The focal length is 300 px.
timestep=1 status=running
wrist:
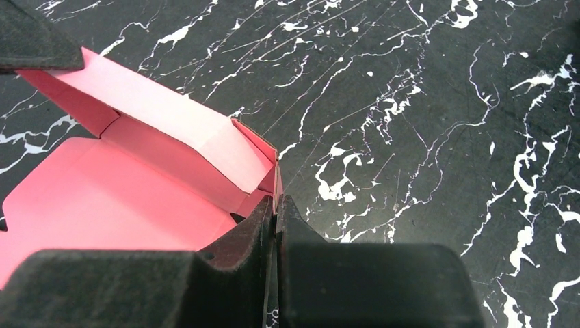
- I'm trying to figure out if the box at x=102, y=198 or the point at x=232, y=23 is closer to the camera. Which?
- The box at x=102, y=198.
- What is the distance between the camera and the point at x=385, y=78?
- 9.1 inches.
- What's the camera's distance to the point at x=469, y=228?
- 7.2 inches.
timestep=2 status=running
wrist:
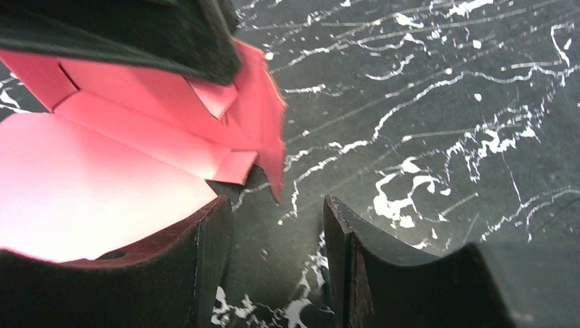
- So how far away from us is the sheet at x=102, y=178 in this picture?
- 7.0 inches.
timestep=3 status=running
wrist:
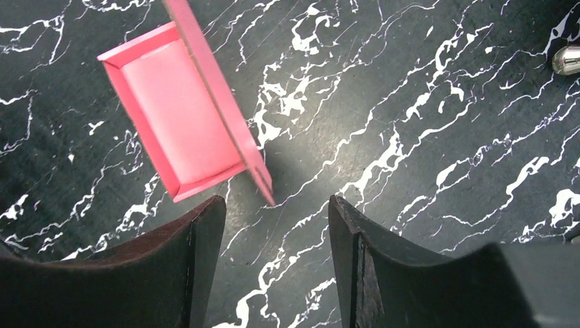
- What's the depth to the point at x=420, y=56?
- 10.6 inches.
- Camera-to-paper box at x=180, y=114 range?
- 10.2 inches.
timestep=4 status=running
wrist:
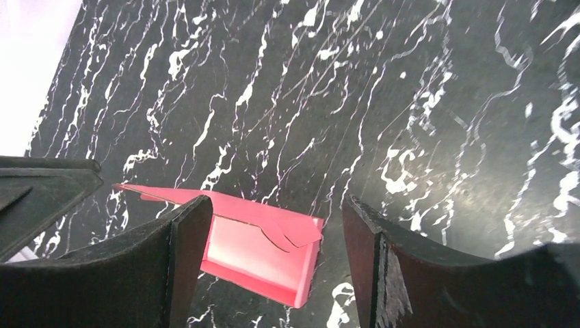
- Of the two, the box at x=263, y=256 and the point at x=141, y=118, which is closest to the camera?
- The box at x=263, y=256.
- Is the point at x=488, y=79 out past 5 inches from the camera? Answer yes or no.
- Yes.
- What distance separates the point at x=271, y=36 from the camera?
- 13.3 inches.
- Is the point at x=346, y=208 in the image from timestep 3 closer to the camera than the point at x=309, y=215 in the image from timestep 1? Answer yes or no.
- Yes.
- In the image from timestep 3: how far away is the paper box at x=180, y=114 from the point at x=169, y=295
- 8.1 inches.
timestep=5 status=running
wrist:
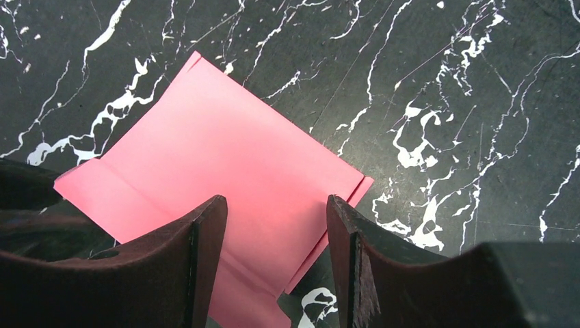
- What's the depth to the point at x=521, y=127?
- 7.3 inches.
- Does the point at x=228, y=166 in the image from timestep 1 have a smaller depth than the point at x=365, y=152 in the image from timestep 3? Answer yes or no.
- Yes.
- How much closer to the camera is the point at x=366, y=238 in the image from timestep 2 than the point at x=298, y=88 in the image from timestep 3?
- 7.0 inches.
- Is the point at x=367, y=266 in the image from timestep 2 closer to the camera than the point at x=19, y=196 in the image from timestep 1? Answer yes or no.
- Yes.
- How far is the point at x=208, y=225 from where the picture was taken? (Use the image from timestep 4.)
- 5.7 inches.
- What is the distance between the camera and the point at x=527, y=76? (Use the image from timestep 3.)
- 10.9 inches.
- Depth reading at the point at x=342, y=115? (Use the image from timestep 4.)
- 11.5 inches.
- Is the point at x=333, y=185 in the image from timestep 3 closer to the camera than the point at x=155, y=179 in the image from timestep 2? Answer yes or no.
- No.
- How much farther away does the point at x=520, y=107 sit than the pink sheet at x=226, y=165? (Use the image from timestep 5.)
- 1.0 inches.
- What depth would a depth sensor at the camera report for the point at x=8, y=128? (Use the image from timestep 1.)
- 8.9 inches.
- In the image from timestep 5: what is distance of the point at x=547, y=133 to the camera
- 7.2 inches.
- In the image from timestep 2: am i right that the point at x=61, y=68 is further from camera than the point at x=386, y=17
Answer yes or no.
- No.
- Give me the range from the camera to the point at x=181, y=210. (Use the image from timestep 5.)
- 6.1 inches.
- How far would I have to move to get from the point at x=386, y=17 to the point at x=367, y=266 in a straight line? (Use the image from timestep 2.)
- 8.7 inches.
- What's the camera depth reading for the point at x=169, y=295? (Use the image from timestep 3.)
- 3.1 inches.
